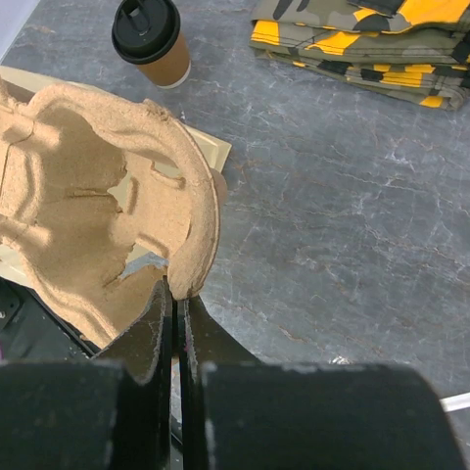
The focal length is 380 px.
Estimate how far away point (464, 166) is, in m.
0.410
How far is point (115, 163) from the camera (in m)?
0.180
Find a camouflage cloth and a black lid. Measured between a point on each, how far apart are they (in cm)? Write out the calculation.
Camouflage cloth: pixel (452, 15), depth ≈ 39.3 cm
Black lid: pixel (146, 28), depth ≈ 45.2 cm
Difference across the image ≈ 32.3 cm
Depth difference = 45.2 − 39.3 = 5.9 cm
Distance = √(difference across the image² + depth difference²) = √(32.3² + 5.9²) = 32.8 cm
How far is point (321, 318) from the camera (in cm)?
43.2
